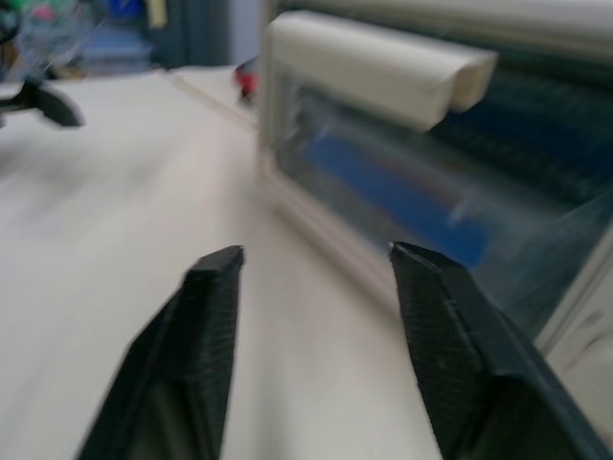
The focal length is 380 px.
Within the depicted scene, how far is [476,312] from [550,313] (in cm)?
13.2

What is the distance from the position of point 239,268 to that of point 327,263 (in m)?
0.203

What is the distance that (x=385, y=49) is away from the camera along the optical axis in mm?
173

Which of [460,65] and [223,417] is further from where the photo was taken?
[460,65]

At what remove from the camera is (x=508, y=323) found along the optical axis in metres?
0.063

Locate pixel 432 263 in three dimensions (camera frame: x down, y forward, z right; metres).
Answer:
(0.007, 0.078, 0.027)

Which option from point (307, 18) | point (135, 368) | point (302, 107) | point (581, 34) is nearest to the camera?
point (135, 368)

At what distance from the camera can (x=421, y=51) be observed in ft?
0.535

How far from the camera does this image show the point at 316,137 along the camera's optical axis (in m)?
0.294

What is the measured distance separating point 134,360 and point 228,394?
0.071 feet

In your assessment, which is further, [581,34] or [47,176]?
[47,176]

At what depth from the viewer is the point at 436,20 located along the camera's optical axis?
0.178 meters

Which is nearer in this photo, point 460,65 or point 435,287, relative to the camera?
point 435,287

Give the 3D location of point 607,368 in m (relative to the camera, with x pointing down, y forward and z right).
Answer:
(0.056, 0.150, 0.123)

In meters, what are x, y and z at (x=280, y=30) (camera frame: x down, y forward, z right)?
(-0.123, 0.233, -0.013)

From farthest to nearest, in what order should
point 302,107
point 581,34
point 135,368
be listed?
point 302,107 > point 581,34 > point 135,368

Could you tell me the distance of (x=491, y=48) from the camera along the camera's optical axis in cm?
16.7

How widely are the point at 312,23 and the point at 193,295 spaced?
198 mm

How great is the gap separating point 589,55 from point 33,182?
42.8 centimetres

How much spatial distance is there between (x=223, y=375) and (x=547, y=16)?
0.547ft

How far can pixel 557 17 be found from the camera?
0.138 meters

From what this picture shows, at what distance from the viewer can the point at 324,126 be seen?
286 millimetres

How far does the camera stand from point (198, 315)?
67 mm
